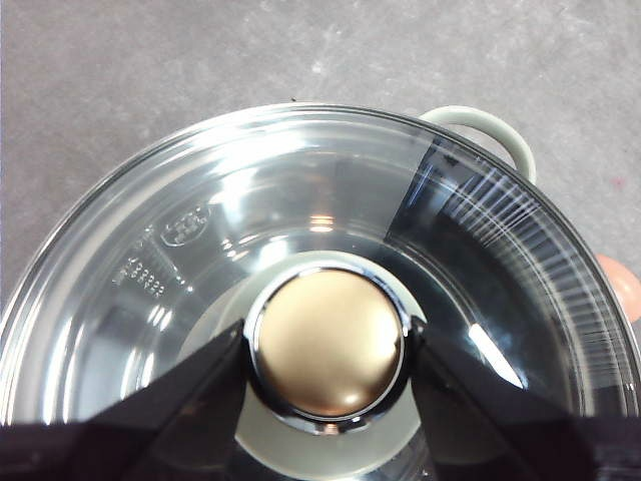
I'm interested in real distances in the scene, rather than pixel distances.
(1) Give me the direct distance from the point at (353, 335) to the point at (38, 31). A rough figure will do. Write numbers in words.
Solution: Forty-three centimetres.
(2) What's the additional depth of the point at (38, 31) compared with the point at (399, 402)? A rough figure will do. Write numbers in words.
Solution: Twenty-six centimetres.
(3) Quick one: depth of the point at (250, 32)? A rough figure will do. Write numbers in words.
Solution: Forty-one centimetres.
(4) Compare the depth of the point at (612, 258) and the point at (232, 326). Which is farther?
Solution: The point at (612, 258).
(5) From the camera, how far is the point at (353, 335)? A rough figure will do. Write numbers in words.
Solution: Twelve centimetres.
